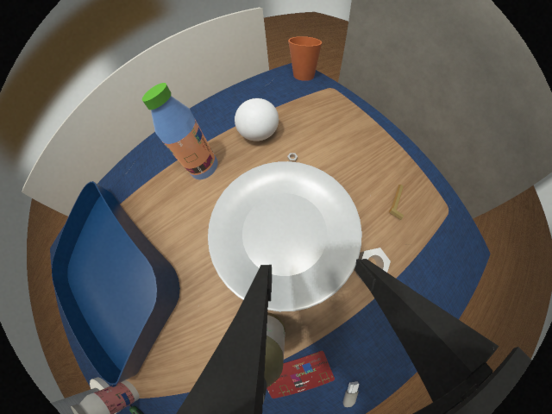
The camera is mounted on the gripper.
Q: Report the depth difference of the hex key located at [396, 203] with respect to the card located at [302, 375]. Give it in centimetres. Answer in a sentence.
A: From the viewpoint, the hex key located at [396, 203] is farther than the card located at [302, 375] by approximately 6.4 centimetres.
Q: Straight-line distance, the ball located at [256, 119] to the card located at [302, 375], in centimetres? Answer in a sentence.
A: The distance of the ball located at [256, 119] from the card located at [302, 375] is about 33.9 centimetres.
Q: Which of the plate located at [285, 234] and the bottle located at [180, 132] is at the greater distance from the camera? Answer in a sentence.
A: Of the pair the plate located at [285, 234] and the bottle located at [180, 132], the one farther out is the plate.
